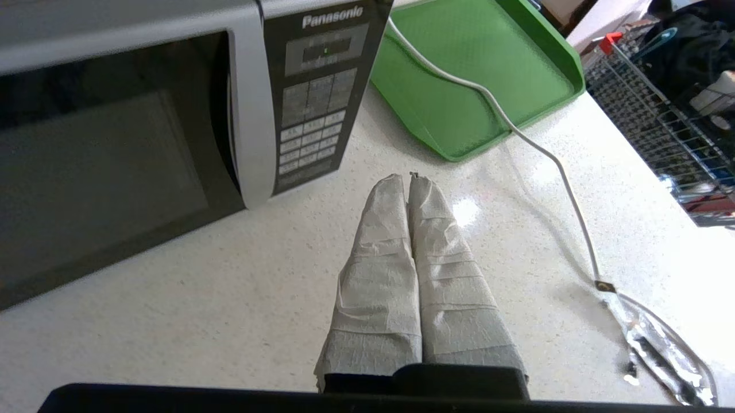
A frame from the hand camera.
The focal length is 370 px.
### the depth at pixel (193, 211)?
352 millimeters

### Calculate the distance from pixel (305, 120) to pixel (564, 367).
431 millimeters

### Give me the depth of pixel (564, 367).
453 millimeters

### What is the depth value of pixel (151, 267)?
383 millimeters

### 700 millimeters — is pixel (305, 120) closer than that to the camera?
Yep

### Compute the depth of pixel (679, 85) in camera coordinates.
861 millimeters

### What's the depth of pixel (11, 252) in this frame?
266 millimeters

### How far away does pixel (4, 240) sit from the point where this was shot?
250 millimeters

